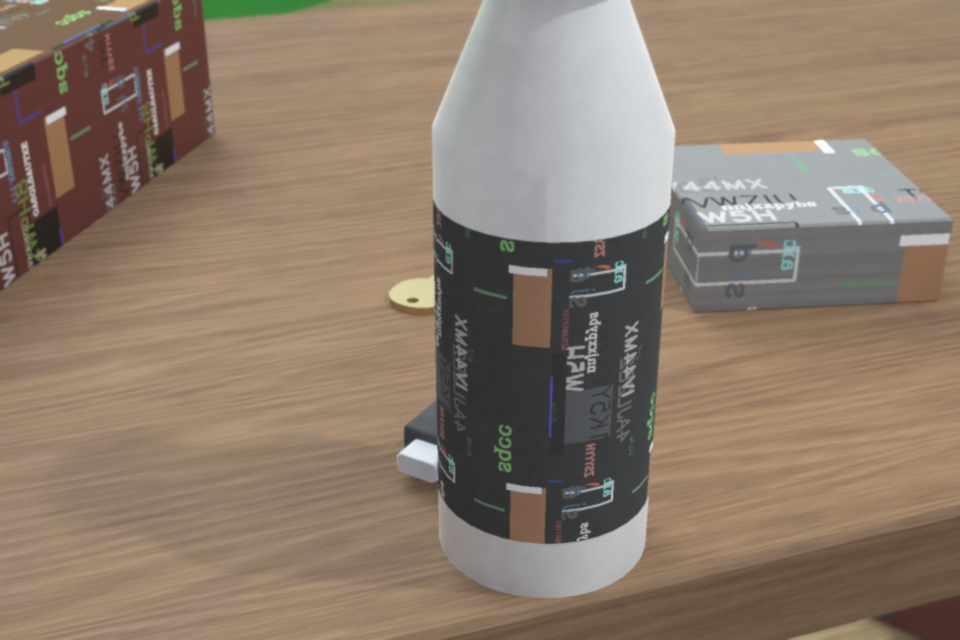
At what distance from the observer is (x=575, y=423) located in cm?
26.8

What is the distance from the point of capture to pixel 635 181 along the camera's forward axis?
0.814 ft

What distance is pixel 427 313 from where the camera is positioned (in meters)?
0.409

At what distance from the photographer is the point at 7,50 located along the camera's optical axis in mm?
438

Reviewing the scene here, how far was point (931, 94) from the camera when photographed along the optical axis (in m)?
0.612

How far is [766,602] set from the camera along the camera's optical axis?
30.9 centimetres

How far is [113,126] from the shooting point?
479 millimetres

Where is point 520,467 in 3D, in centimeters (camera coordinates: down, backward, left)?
(3.1, -27.3, -0.9)

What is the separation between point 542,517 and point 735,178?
19.5cm

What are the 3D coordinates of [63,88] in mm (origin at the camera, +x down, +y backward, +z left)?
(-79, -445, 143)

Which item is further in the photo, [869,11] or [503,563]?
[869,11]

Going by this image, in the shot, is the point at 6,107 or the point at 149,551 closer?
the point at 149,551

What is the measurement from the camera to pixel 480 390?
0.269 m

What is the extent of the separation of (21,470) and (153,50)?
221 mm

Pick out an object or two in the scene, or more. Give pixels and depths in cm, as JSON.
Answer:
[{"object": "box", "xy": [800, 228], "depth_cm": 40.1}]

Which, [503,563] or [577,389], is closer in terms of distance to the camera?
[577,389]

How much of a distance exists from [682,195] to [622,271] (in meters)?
0.173

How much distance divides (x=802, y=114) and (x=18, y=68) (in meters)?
0.339
